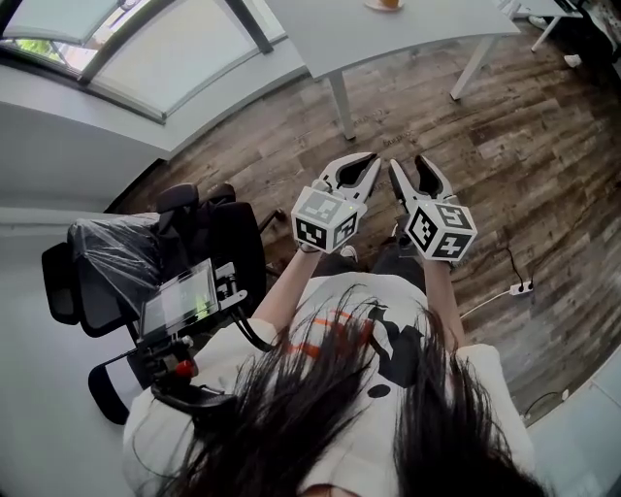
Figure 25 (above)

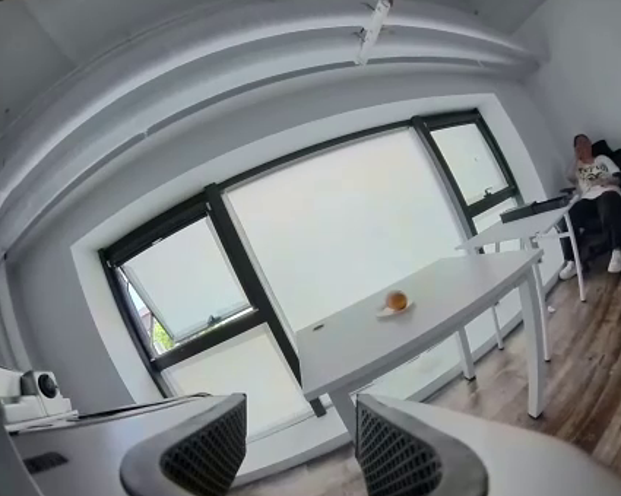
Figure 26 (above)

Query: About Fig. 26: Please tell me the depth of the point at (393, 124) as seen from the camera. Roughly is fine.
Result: ~150 cm.
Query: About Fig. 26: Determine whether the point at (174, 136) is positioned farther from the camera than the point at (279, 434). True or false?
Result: False.
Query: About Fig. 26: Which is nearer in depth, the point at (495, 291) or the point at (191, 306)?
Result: The point at (495, 291).
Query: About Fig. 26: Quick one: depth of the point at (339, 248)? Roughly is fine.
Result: ~138 cm.
